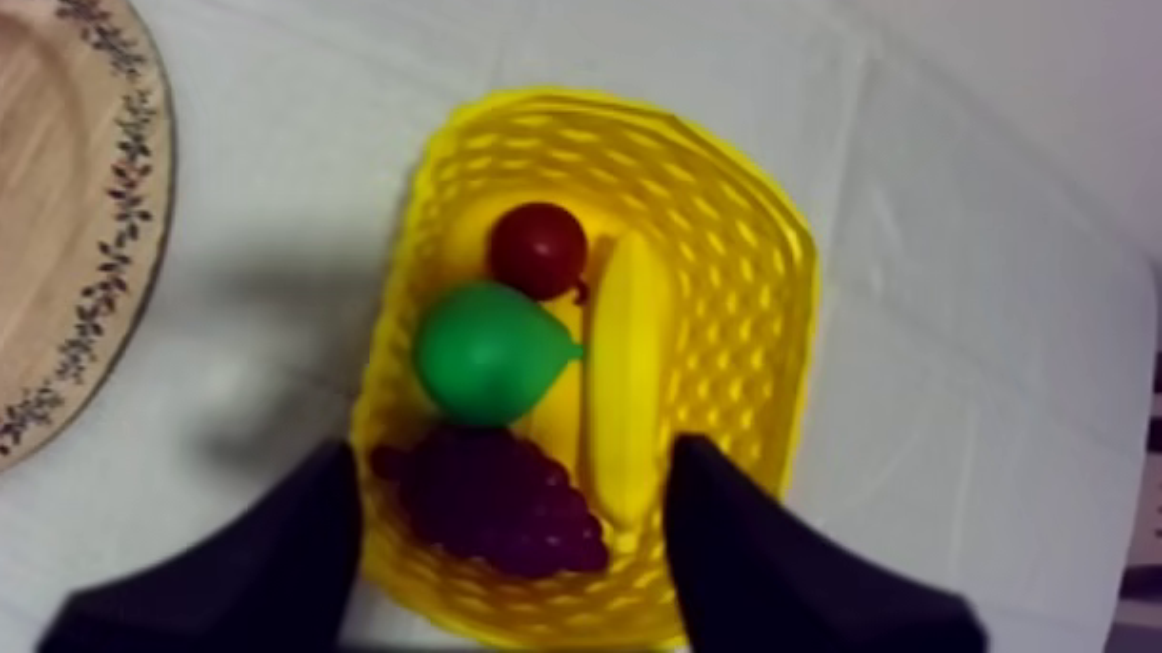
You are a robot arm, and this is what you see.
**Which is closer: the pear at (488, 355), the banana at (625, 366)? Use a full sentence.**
Measured from the camera, the closer of the pear at (488, 355) and the banana at (625, 366) is the pear.

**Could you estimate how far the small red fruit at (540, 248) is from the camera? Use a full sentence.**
The estimated depth of the small red fruit at (540, 248) from the camera is 0.334m.

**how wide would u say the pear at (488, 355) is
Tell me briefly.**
The pear at (488, 355) has a width of 0.062m.

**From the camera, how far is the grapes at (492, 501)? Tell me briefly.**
The grapes at (492, 501) sit 0.303m from the camera.

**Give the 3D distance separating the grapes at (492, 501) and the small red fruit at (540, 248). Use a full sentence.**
The grapes at (492, 501) and the small red fruit at (540, 248) sit about 0.114m from each other.

